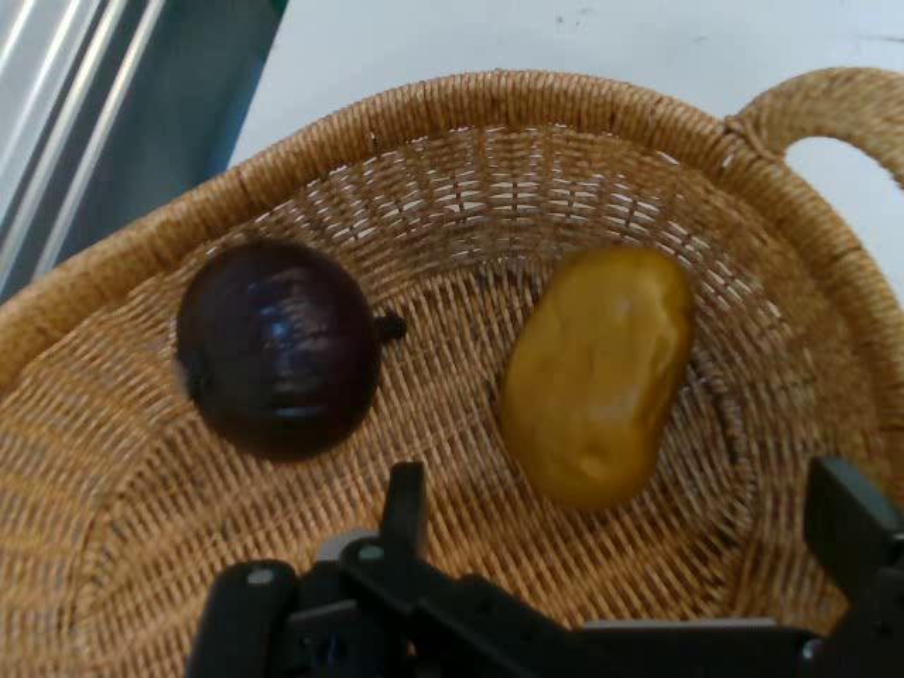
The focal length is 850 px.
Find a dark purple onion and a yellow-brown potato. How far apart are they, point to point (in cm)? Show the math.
Dark purple onion: at (280, 346), depth ≈ 28.5 cm
Yellow-brown potato: at (598, 375), depth ≈ 27.9 cm
Difference across the image ≈ 10.5 cm
Depth difference = 28.5 − 27.9 = 0.6 cm
Straight-line distance = √(difference across the image² + depth difference²) = √(10.5² + 0.6²) = 10.5 cm
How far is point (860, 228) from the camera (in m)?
0.349
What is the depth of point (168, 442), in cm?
35.7
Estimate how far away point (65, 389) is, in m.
0.336
